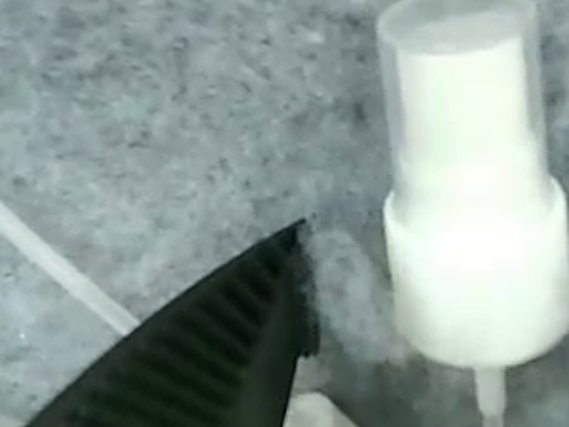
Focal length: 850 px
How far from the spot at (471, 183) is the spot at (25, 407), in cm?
The distance is about 9.7 cm.
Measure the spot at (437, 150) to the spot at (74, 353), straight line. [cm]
Close to 7.8 cm.
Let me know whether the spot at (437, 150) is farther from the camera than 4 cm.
Yes.
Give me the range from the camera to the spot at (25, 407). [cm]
Looks like 16.0 cm.
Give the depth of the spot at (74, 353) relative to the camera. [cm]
15.1 cm or so.
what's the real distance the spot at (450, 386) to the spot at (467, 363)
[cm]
Roughly 2.8 cm in a straight line.
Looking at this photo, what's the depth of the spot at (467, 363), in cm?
Approximately 11.5 cm.
